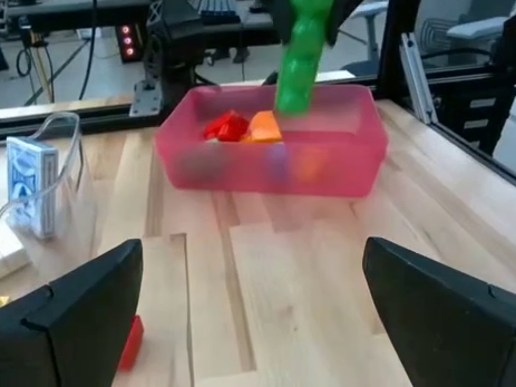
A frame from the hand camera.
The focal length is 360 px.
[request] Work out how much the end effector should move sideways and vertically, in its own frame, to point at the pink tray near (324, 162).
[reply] 4 in right and 2 in down.
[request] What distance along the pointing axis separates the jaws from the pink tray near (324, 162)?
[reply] 10 in.
